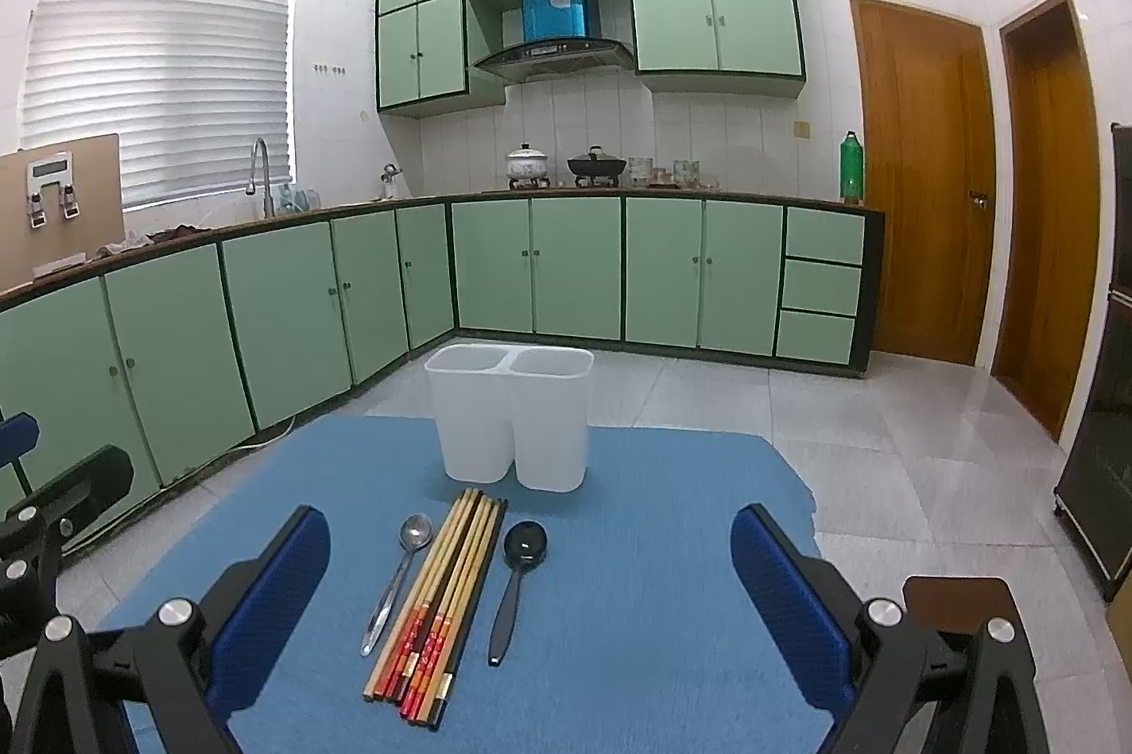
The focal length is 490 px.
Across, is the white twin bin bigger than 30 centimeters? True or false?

False

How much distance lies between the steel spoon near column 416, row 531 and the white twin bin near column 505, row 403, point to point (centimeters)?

Approximately 13.6 centimeters.

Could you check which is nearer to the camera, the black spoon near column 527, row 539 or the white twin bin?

Looks like the black spoon.

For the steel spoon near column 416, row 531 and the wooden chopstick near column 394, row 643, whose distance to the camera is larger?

The steel spoon.

